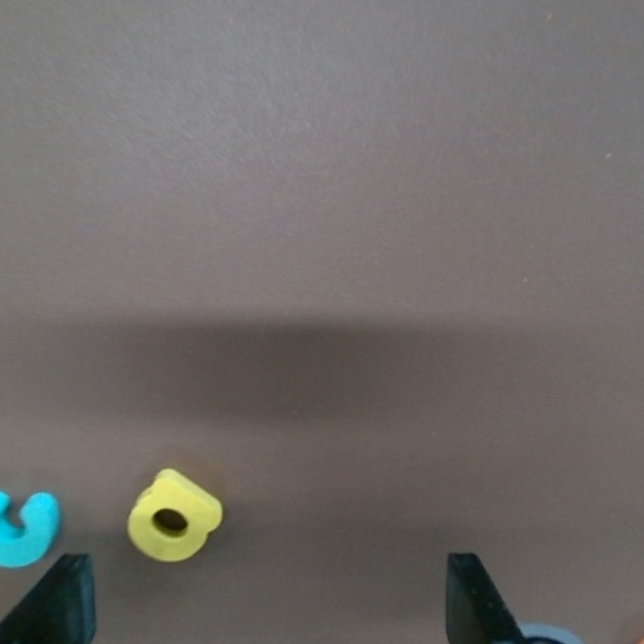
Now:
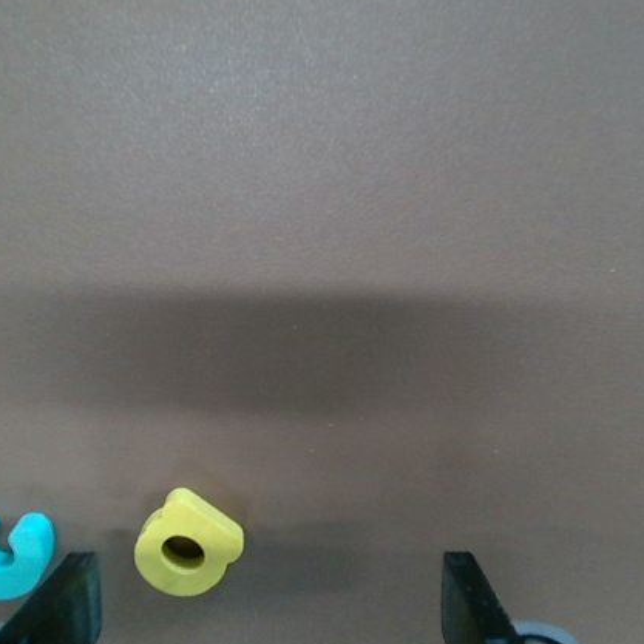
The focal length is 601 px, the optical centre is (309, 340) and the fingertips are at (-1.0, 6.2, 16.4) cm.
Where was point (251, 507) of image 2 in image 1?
[229, 483]
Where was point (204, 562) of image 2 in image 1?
[188, 532]
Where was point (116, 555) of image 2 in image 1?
[112, 527]
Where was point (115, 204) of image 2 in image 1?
[111, 230]
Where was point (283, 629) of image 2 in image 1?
[258, 589]
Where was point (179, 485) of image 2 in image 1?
[166, 466]
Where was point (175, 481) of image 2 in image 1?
[163, 462]
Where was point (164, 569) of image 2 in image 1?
[153, 538]
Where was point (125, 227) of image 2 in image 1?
[120, 249]
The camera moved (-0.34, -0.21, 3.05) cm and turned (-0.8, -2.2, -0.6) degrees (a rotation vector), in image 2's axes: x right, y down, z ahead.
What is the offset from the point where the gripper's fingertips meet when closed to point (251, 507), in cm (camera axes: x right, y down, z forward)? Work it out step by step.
Match in image 1: (229, 483)
Lens distortion: small
Without the rotation = (229, 483) rotated by (0.8, 2.2, 0.6) degrees = (251, 473)
Parallax in y = 473 − 507 = -34 px
Pixels from centre = 473 − 340 = 133 px
Depth = (focal length × move down − pixels from centre × move ahead) / parallax = (601 × (-0.21) − 133 × 3.05) / (-34) = (-126.21 − 405.65) / (-34) = -531.86 / (-34) = 15.6 cm
Right of the camera = (x − centre x) × depth / focal length = (251 − 309) × 15.6 / 601 = -1.5 cm
Down from the camera = (y − centre y) × depth / focal length = (507 − 340) × 15.6 / 601 = 4.3 cm
Offset = (right, down, depth) − fingertips = (-1.5, 4.3, 15.6) − (-1.0, 6.2, 16.4) = (-0.5, -1.9, -0.8) cm
Would the fingertips close on that exact spot? no
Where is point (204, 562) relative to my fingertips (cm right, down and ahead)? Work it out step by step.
Match in image 1: (188, 532)
Lens distortion: small
Without the rotation = (188, 532) rotated by (0.8, 2.2, 0.6) degrees = (210, 520)
Parallax in y = 520 − 562 = -42 px
Pixels from centre = 520 − 340 = 180 px
Depth = (focal length × move down − pixels from centre × move ahead) / parallax = (601 × (-0.21) − 180 × 3.05) / (-42) = (-126.21 − 549) / (-42) = -675.21 / (-42) = 16.1 cm
Right of the camera = (x − centre x) × depth / focal length = (204 − 309) × 16.1 / 601 = -2.8 cm
Down from the camera = (y − centre y) × depth / focal length = (562 − 340) × 16.1 / 601 = 5.9 cm
Offset = (right, down, depth) − fingertips = (-2.8, 5.9, 16.1) − (-1.0, 6.2, 16.4) = (-1.8, -0.3, -0.3) cm
Would the fingertips close on that exact spot? yes
